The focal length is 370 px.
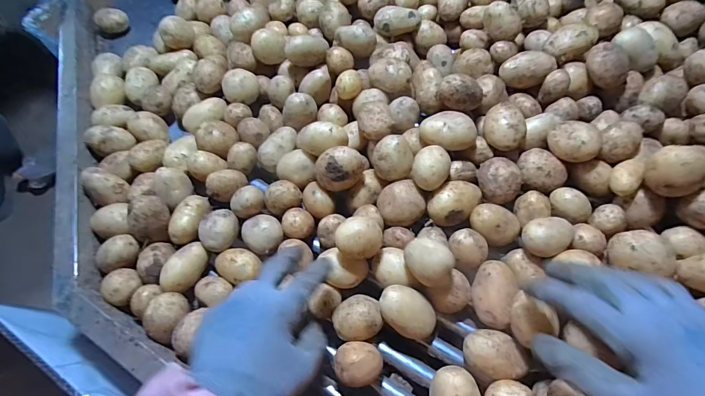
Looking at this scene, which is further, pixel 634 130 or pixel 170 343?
pixel 634 130

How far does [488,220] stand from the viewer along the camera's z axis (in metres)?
0.40

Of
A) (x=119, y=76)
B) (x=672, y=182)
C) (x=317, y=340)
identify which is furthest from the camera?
(x=119, y=76)

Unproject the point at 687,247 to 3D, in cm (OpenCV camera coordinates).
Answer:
(34.1, 5.0, 37.7)

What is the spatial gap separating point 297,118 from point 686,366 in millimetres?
430

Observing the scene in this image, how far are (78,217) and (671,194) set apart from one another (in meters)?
0.65

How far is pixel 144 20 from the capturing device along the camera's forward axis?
0.65 m

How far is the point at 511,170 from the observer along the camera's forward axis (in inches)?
16.28

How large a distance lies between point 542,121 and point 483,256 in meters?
0.18

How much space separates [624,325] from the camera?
240 millimetres

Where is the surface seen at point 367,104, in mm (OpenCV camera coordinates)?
(18, -117, 462)

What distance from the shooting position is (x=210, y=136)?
0.47m

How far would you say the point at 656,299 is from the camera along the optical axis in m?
0.26

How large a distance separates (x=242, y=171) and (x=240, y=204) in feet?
0.21

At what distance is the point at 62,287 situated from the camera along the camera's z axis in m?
0.39

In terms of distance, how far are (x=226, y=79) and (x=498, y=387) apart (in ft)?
1.57

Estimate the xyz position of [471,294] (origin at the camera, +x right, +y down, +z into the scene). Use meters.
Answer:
(0.123, 0.100, 0.383)

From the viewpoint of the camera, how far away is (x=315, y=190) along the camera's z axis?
433mm

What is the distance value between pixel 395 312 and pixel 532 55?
360 mm

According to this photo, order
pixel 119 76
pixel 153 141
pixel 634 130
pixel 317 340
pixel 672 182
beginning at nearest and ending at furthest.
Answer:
pixel 317 340 → pixel 672 182 → pixel 634 130 → pixel 153 141 → pixel 119 76

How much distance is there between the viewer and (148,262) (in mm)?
410

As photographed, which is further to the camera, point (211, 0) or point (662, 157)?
point (211, 0)

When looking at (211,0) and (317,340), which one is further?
(211,0)
